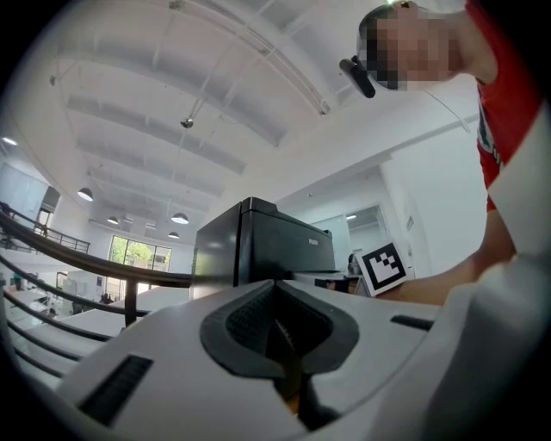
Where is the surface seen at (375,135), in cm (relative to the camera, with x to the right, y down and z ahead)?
(123.6, -102.4, 119.9)

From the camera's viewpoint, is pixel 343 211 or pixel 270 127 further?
pixel 343 211

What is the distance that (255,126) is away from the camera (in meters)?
2.323

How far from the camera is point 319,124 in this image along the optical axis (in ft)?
6.345

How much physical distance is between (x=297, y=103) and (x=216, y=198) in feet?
13.559

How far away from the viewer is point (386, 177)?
2159 mm

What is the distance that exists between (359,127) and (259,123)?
6.283 feet

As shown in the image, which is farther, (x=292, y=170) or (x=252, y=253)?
(x=292, y=170)

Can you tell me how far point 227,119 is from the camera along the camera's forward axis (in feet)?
6.767

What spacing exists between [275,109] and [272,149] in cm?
90.3

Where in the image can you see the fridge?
(257,251)

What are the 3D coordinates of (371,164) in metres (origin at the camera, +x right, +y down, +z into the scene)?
(1.193, -0.669, 1.330)

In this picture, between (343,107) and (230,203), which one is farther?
(230,203)

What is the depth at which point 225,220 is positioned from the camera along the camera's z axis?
0.959 ft

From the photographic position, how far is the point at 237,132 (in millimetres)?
2561

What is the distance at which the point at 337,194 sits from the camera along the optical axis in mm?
3609

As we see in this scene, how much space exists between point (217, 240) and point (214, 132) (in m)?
3.250

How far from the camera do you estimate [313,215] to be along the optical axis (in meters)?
4.019
